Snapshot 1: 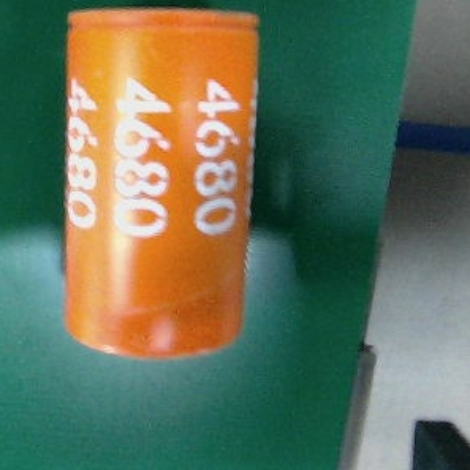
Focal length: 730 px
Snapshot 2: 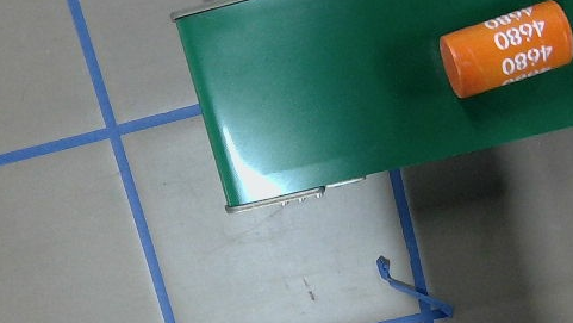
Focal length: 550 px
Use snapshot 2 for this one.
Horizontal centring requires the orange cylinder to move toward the left.
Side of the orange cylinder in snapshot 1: left.
